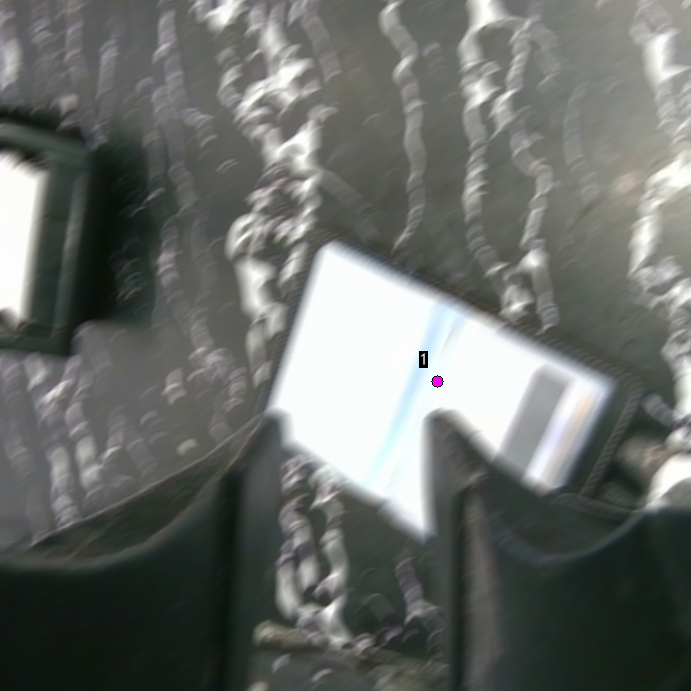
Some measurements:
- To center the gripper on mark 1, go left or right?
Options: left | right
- right
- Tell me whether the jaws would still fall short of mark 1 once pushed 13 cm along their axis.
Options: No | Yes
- No
